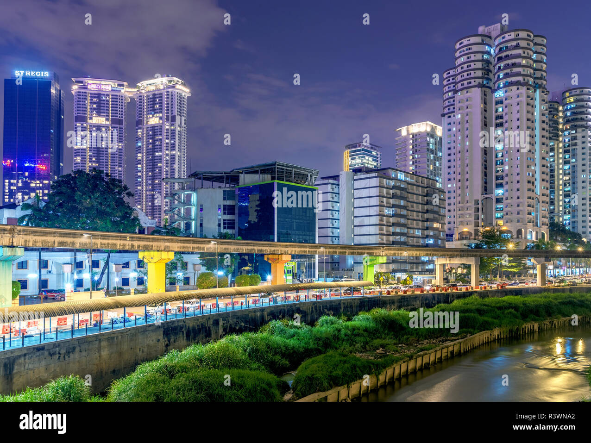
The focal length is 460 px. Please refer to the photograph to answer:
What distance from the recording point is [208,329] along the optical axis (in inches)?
1689

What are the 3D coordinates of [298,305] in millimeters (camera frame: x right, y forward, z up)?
(425, 55153, -10109)

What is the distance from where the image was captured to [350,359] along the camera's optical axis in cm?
3517

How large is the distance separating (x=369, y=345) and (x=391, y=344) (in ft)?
8.05

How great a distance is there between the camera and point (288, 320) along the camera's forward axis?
170 feet

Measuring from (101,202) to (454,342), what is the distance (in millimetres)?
55348

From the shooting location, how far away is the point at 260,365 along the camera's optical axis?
35416 millimetres

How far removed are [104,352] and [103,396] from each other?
113 inches

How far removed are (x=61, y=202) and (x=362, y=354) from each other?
53398 mm

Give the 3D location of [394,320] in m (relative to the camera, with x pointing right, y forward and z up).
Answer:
(11.71, 53.89, -11.69)

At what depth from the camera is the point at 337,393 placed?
3055cm

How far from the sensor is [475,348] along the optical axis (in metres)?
51.6

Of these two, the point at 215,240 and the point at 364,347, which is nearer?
the point at 364,347

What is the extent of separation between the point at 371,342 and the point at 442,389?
11.6 meters

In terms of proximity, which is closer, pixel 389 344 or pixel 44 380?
pixel 44 380

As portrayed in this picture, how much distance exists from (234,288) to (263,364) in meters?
15.4

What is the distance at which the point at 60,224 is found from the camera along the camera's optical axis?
227 feet

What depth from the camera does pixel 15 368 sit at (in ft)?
85.4

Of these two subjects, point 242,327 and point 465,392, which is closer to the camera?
point 465,392

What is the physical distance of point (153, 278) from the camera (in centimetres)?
5247
